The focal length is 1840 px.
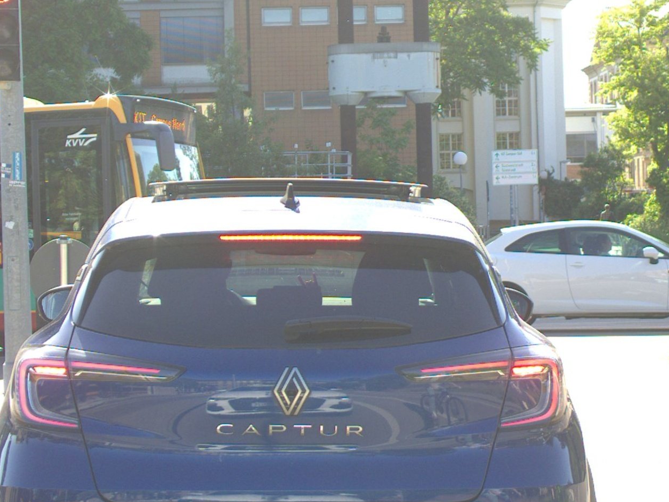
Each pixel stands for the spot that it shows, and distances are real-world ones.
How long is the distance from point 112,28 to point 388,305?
5074 centimetres

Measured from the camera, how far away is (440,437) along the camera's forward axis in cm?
487

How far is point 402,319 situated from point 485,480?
48 cm

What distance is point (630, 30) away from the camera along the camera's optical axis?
259ft

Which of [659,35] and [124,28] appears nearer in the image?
[124,28]

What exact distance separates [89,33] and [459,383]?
49806 mm

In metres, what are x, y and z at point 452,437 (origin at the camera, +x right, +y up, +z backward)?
(0.32, -0.50, -4.92)

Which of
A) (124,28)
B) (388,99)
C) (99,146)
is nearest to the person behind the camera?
(99,146)

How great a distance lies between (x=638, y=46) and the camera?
258ft

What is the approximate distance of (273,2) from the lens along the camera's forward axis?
79.4 metres

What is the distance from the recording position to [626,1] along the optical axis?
3072 inches

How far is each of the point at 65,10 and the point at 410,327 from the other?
50.3m

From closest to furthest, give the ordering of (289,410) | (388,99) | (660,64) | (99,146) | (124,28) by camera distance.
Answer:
1. (289,410)
2. (99,146)
3. (124,28)
4. (388,99)
5. (660,64)

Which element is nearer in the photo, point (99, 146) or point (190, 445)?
point (190, 445)

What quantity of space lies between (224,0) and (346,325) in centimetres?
7547

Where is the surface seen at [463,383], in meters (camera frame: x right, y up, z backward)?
(0.36, -0.36, -5.06)

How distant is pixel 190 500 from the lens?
15.9 feet

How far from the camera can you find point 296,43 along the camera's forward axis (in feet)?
261

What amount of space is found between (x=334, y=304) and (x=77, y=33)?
49.6m

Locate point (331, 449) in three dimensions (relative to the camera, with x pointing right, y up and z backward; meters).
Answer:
(-0.01, -0.52, -4.87)

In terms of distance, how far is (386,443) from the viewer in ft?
16.0

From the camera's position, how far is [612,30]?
79.1 meters
